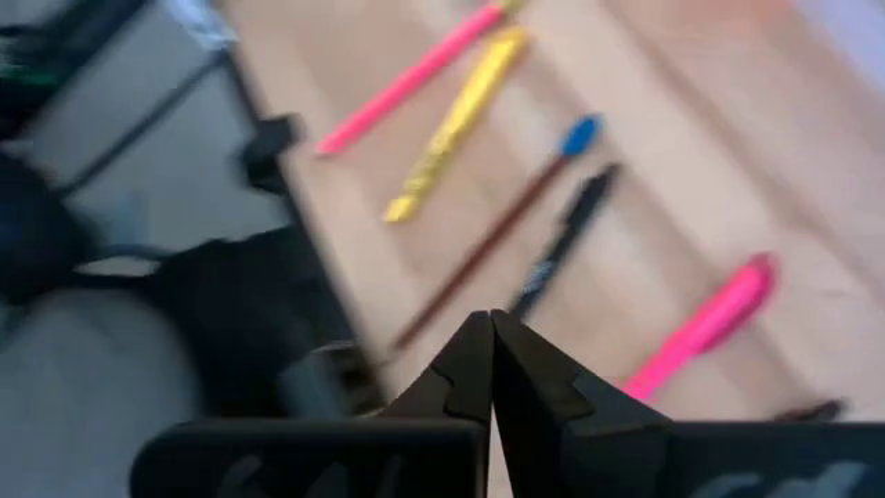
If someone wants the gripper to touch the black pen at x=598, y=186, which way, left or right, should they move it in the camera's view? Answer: right
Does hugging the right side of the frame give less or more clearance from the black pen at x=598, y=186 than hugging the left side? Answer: less
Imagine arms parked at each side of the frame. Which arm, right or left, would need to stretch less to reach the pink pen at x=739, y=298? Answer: right
